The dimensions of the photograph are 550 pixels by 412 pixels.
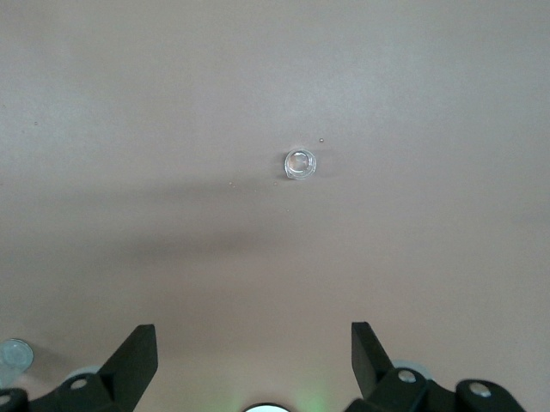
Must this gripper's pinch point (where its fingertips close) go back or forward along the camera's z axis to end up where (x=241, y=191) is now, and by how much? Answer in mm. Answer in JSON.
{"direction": "forward", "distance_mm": 446}

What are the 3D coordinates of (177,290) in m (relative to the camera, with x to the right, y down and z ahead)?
(-0.195, 0.164, 0.652)

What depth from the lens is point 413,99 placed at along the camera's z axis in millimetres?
574

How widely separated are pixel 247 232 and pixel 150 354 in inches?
18.77

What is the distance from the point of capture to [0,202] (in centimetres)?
61.4

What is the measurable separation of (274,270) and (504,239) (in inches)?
17.49

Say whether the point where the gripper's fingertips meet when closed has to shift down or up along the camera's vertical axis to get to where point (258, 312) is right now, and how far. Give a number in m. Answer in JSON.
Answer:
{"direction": "down", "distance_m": 0.149}

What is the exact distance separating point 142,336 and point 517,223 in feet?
2.298

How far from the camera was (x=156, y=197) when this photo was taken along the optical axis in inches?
24.09

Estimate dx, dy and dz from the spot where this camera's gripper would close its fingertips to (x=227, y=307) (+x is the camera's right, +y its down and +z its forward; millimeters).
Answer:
(-88, 140, 497)

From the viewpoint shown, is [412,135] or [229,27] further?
[412,135]

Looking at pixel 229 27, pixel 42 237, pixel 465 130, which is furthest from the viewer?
pixel 42 237

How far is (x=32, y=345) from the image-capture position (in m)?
0.678

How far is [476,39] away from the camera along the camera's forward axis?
0.553 meters

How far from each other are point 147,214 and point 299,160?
0.299 meters

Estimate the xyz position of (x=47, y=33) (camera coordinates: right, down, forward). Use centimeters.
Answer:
(-38.3, -29.0, 55.1)

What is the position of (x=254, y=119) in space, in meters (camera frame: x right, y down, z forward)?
(-0.039, -0.153, 0.582)

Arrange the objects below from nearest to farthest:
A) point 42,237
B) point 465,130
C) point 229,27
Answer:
point 229,27
point 465,130
point 42,237

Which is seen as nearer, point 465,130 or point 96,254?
point 465,130

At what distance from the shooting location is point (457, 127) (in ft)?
1.917

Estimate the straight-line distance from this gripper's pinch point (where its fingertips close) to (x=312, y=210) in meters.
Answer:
0.464

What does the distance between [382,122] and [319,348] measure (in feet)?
1.512

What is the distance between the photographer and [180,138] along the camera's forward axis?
23.17 inches

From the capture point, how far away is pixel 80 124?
58.3 centimetres

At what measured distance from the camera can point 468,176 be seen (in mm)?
603

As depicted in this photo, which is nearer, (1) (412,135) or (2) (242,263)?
(1) (412,135)

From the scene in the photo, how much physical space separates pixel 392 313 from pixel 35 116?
0.760 m
